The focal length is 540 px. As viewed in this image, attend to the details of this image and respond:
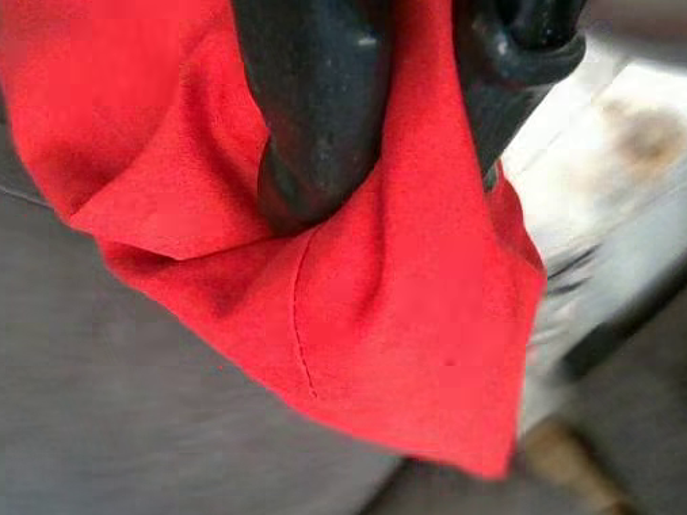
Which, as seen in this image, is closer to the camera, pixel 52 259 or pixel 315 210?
pixel 315 210

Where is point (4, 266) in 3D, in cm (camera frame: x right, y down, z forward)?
(-18.2, 0.5, 29.0)

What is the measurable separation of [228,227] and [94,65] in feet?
0.172

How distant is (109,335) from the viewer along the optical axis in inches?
12.70

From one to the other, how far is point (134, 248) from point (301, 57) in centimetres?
6.5

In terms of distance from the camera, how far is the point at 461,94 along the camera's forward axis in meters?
0.057

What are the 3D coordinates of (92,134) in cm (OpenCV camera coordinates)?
(-5.4, -2.6, 11.5)

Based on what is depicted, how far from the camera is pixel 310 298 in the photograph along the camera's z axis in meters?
0.068

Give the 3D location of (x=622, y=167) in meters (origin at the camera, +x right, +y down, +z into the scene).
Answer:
(0.506, -0.163, 0.948)

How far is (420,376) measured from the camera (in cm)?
7.9

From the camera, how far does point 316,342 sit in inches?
2.85

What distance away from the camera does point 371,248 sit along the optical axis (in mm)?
62

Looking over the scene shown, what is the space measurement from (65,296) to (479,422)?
0.912 feet

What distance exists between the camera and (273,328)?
0.076 meters

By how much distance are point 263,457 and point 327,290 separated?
37.1 centimetres

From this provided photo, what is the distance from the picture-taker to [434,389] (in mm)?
83

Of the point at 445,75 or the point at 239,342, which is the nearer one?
the point at 445,75

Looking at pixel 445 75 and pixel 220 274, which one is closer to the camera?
pixel 445 75

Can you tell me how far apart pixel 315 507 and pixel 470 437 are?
1.300 feet

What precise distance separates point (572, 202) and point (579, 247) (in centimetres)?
11.3

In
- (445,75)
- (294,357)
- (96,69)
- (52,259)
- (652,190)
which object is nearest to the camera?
(445,75)

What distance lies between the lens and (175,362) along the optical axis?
13.66 inches

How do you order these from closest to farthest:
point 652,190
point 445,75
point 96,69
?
1. point 445,75
2. point 96,69
3. point 652,190
